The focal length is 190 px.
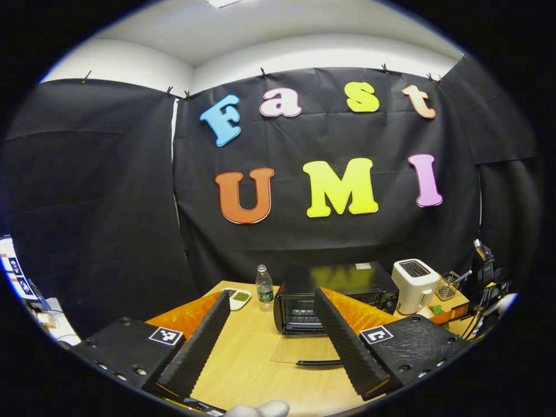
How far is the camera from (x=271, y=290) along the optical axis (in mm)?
568

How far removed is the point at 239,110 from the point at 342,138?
0.552 m

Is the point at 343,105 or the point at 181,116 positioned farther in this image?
the point at 181,116

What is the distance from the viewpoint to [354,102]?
2.380 feet

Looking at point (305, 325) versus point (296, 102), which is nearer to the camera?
point (305, 325)

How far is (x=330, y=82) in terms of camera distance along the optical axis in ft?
2.394

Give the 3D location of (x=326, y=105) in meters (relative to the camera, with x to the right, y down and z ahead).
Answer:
(0.240, -0.569, 0.752)

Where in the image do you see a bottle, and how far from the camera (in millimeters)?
(265, 288), 560 millimeters

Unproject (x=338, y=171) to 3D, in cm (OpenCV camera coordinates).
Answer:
(26.7, -18.7, 77.3)

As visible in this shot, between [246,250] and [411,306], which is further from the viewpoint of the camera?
[246,250]

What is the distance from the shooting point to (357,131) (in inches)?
29.02

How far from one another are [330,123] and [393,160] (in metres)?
0.357

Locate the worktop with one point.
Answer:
[253,353]

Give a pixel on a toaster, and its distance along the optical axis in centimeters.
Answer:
[414, 284], 36.7 centimeters

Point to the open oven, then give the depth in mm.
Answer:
(300, 307), 508 mm

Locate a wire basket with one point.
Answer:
[448,285]

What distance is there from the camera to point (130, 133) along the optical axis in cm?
60.9

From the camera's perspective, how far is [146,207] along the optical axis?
70.8 cm

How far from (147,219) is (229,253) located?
1.470 ft

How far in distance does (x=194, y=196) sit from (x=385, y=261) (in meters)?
1.000

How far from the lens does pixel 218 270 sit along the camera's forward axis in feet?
2.969

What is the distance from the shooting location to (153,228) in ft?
2.393
